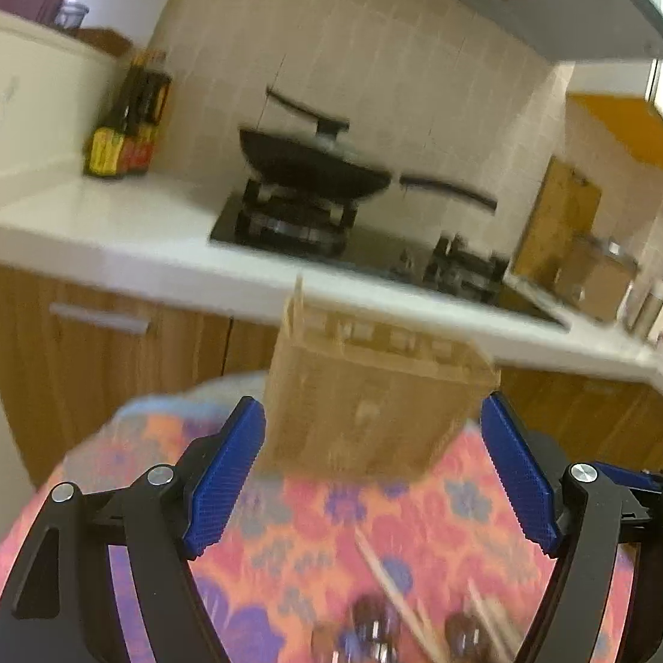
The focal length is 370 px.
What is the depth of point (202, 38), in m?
0.666
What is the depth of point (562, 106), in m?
1.018
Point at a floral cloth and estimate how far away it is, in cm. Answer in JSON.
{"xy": [285, 568], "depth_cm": 21.5}
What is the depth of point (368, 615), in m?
0.198
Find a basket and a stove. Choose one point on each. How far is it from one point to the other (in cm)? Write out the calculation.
Basket: at (366, 395), depth ≈ 27.2 cm
Stove: at (272, 219), depth ≈ 61.1 cm
Difference in the image plane ≈ 27.8 cm
Depth difference = 61.1 - 27.2 = 33.9 cm
Straight-line distance = √(difference in the image plane² + depth difference²) = √(27.8² + 33.9²) = 43.8 cm
